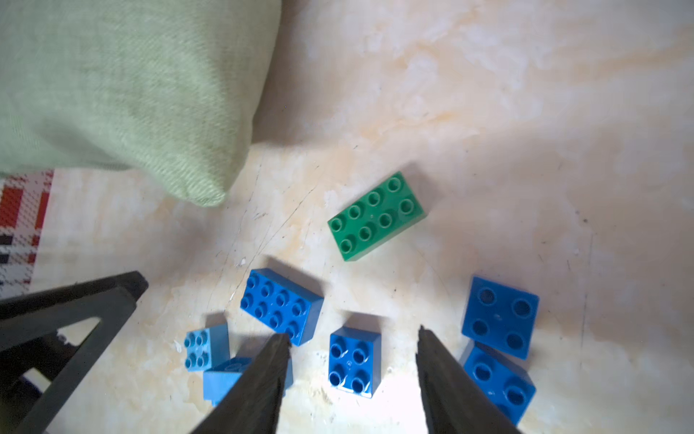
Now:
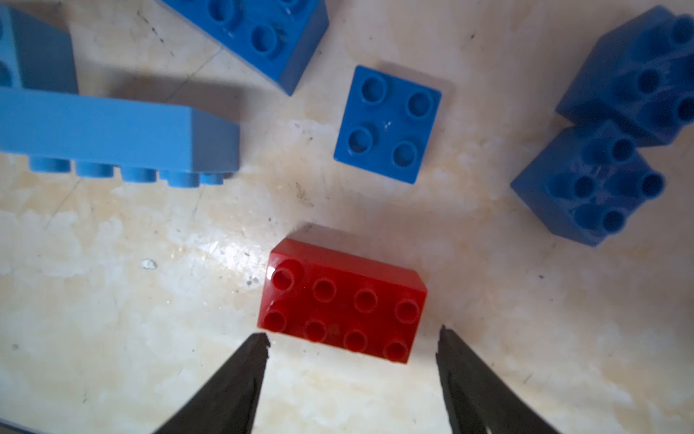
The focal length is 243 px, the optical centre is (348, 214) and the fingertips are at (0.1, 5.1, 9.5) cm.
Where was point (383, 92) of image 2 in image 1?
[341, 352]
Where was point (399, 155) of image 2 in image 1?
[355, 386]
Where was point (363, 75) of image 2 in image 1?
[331, 343]
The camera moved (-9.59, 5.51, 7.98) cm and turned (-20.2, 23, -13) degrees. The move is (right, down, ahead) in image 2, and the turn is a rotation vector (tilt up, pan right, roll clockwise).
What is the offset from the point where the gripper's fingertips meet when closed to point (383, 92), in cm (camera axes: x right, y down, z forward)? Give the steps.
Match in image 1: (341, 352)
Lens distortion: small
Without the rotation = (341, 352) rotated by (20.2, -23, 13) degrees = (222, 247)
Shift in x = 222 - 383 = -161 px
Pixels from centre = 222 - 348 = -126 px
Depth = (focal length * move right - pixels from centre * move ahead) / shift = (243 * (-9.59) - (-126) * 7.98) / (-161) = (-2330.37 - (-1005.48)) / (-161) = -1324.89 / (-161) = 8.2 cm
Right of the camera ≈ 1.2 cm
Down from the camera ≈ -3.8 cm
Offset = (right, down, depth) - fingertips = (1.2, -3.8, 8.2) - (0.1, 5.1, 9.5) = (1.1, -8.9, -1.3) cm
Between the fingers? no
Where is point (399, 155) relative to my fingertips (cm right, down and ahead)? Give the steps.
Match in image 1: (355, 386)
Lens distortion: small
Without the rotation = (355, 386) rotated by (20.2, -23, 13) degrees = (232, 276)
Shift in x = 232 - 399 = -167 px
Pixels from centre = 232 - 348 = -116 px
Depth = (focal length * move right - pixels from centre * move ahead) / shift = (243 * (-9.59) - (-116) * 7.98) / (-167) = (-2330.37 - (-925.68)) / (-167) = -1404.69 / (-167) = 8.4 cm
Right of the camera = (x - centre x) * depth / focal length = (399 - 348) * 8.4 / 243 = 1.8 cm
Down from the camera = (y - centre y) * depth / focal length = (155 - 214) * 8.4 / 243 = -2.0 cm
Offset = (right, down, depth) - fingertips = (1.8, -2.0, 8.4) - (0.1, 5.1, 9.5) = (1.7, -7.1, -1.1) cm
Between the fingers? no
